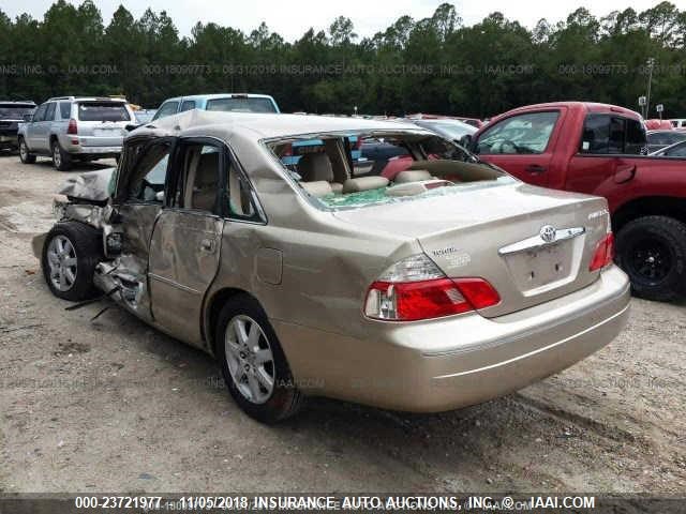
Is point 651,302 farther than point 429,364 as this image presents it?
Yes

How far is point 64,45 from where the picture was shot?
75000 mm

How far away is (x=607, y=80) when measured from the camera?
62.8 metres

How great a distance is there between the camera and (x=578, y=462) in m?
3.13

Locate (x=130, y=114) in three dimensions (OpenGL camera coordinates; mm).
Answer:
(-5254, 3534, -16188)

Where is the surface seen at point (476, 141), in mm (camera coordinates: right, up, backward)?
(1469, 1268, -7215)

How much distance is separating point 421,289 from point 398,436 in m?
1.07

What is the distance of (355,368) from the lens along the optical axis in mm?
2797

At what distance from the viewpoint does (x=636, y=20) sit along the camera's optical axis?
248 feet

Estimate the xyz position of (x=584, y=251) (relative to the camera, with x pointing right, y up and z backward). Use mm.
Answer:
(1213, 30, -3289)

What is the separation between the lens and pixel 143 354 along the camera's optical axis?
4480 mm

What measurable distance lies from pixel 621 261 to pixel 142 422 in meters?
4.48

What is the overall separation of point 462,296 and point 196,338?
69.2 inches

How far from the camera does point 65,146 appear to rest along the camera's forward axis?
15586 millimetres

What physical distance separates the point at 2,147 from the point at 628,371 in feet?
68.6

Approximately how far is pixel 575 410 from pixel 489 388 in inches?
46.0

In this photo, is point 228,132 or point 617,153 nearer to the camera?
point 228,132

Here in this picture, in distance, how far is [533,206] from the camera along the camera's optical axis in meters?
3.20

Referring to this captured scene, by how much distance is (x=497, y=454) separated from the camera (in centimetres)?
321

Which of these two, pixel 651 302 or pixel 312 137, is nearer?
pixel 312 137

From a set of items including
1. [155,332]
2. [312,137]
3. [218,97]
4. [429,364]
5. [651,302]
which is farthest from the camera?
[218,97]

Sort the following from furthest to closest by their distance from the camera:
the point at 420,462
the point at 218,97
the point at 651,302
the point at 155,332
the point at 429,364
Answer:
1. the point at 218,97
2. the point at 651,302
3. the point at 155,332
4. the point at 420,462
5. the point at 429,364

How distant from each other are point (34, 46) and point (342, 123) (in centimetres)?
8294
